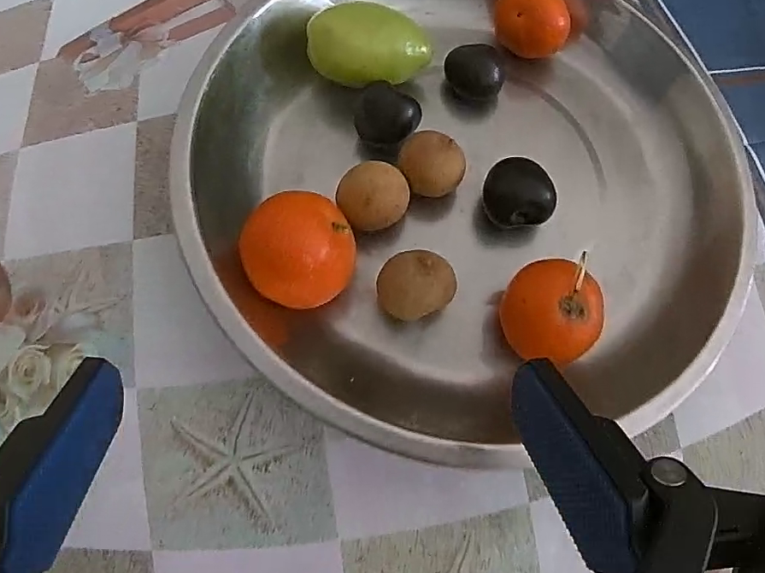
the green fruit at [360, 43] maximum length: 0.05 metres
